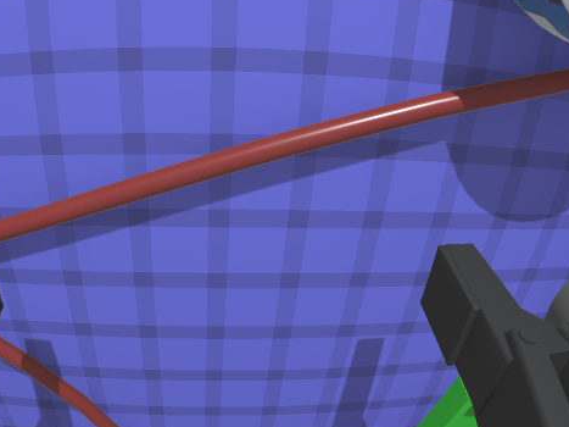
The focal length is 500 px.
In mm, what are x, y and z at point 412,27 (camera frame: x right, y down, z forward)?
(35, -48, 123)

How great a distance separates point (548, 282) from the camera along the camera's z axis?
7.13 inches

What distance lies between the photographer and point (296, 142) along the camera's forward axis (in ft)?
0.42

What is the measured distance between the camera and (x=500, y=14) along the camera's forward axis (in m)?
0.12

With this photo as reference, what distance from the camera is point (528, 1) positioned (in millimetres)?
110

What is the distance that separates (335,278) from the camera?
0.16 m

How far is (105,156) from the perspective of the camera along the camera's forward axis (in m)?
0.13

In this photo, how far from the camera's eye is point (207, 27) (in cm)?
11.7

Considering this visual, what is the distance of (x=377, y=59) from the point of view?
127 millimetres

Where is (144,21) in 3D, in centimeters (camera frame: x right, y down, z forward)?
(-3.3, -4.7, 11.3)

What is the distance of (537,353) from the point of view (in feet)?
0.28

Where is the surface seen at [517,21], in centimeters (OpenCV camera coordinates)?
(6.7, -5.4, 12.5)

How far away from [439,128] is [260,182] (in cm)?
5.4
